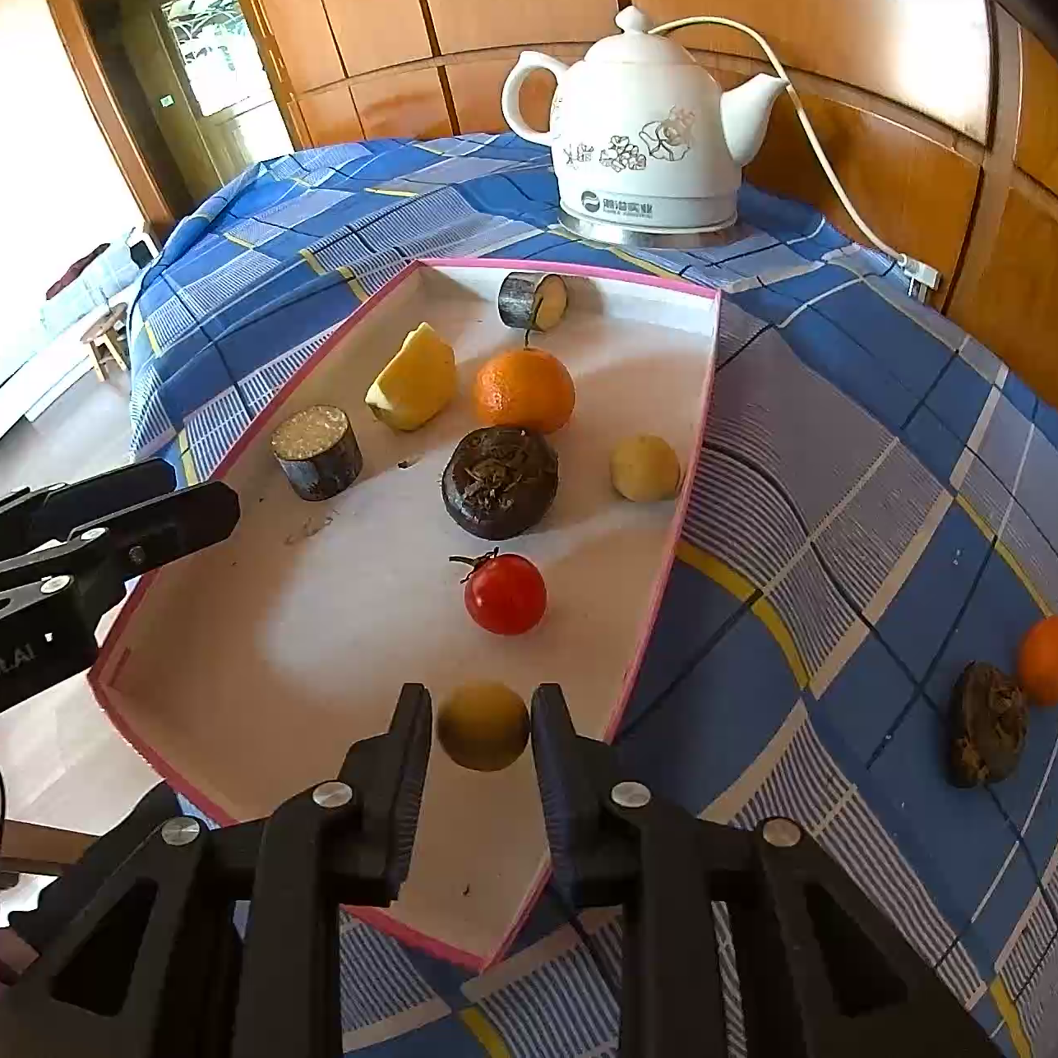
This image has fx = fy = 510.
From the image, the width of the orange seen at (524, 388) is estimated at 40 millimetres.
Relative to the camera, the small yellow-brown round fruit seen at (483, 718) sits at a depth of 113 millimetres.
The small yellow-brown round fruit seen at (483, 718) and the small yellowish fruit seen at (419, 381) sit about 156 millimetres from each other.
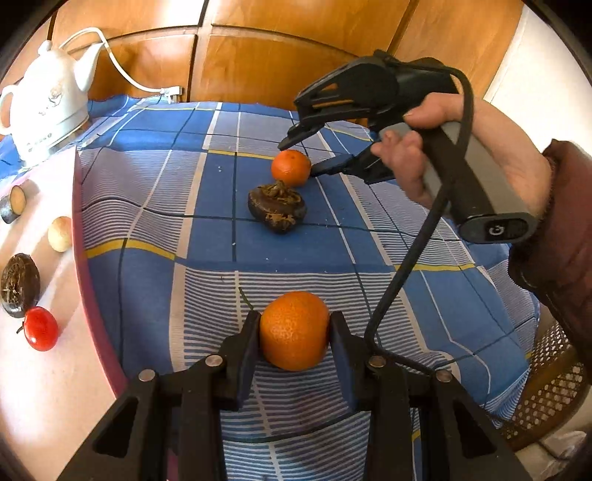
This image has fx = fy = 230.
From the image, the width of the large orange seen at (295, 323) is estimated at 32 millimetres.
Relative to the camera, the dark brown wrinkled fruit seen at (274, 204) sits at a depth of 168 millimetres.
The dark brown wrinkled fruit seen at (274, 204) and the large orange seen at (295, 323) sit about 99 millimetres from each other.
